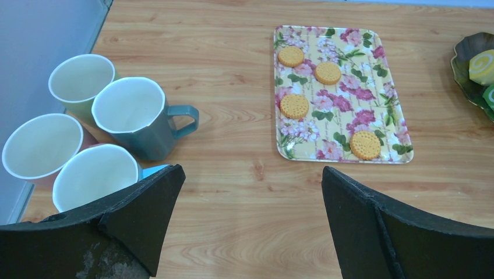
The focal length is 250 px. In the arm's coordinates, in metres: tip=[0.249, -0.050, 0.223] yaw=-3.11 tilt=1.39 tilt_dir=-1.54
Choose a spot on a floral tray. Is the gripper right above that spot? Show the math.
Floral tray: at (354, 106)
Spot straight below the gripper: (247, 232)
Offset right in the picture ≈ 0.184 m
Offset up in the picture ≈ 0.209 m
Picture right, in the arm's axes = (cos(yaw), sin(yaw)) = (cos(-3.11), sin(-3.11)) = (-1.000, -0.032)
Picture up, in the arm's axes = (-sin(yaw), cos(yaw)) = (0.032, -1.000)
Move = offset right × picture right + offset up × picture up = 0.184 × (-1.000, -0.032) + 0.209 × (0.032, -1.000) = (-0.177, -0.215) m
Goal = tip + move = (0.249, -0.050) + (-0.177, -0.215) = (0.072, -0.265) m
Length of the move = √((-0.177)² + (-0.215)²) = 0.278 m
Lined up (within 0.02 m)? 0.278 ≥ 0.02, so no
